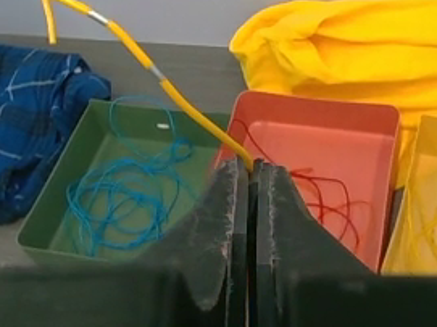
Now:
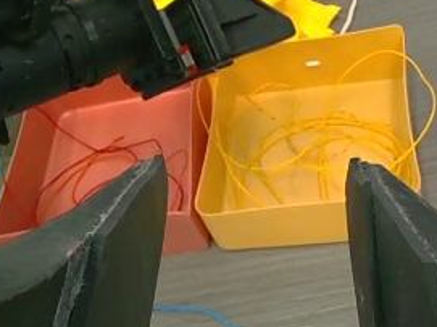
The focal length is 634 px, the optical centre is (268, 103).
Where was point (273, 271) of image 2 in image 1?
out of view
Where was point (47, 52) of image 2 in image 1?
moved
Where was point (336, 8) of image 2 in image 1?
out of view
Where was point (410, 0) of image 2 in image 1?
out of view
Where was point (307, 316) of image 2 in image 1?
out of view
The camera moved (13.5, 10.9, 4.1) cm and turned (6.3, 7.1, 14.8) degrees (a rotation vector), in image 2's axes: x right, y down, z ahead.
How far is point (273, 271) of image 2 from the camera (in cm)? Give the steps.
In image 1: out of view, so can't triangulate
Depth by eye: about 52.4 cm
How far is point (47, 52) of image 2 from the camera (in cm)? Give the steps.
In image 1: it moved, so can't triangulate
Depth by eye: about 37.0 cm
